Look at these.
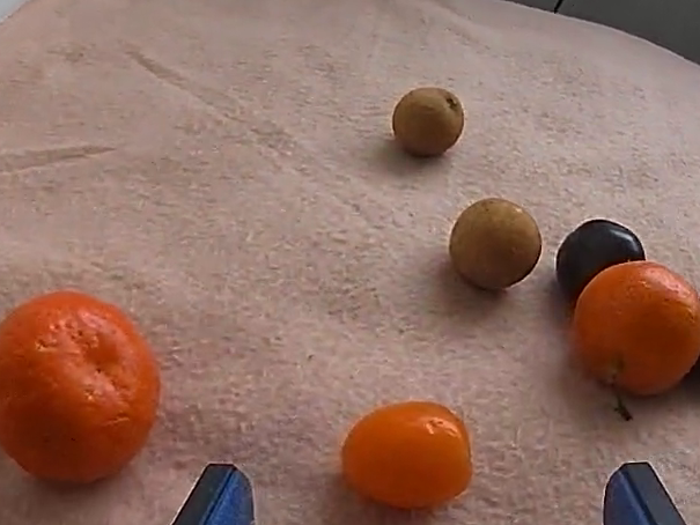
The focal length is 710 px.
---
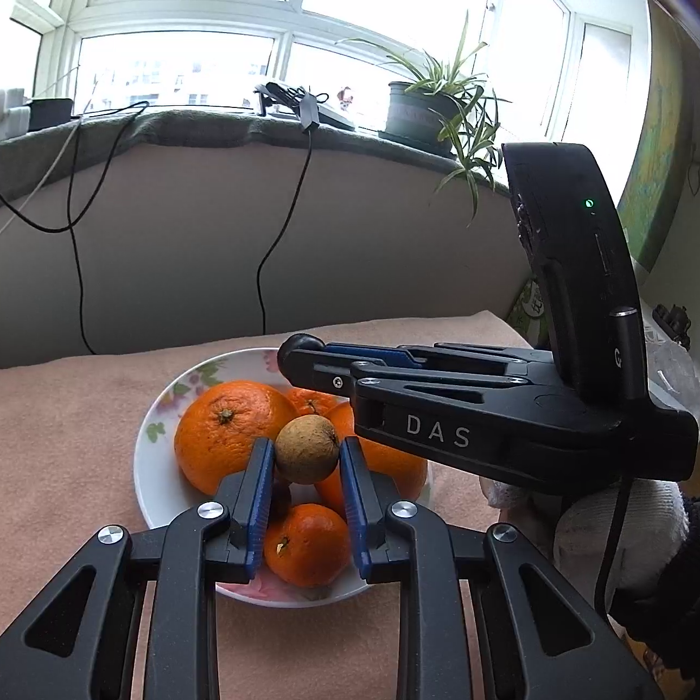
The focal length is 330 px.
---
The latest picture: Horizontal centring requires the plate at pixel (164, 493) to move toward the right.
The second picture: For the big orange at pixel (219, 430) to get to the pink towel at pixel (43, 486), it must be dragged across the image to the left.
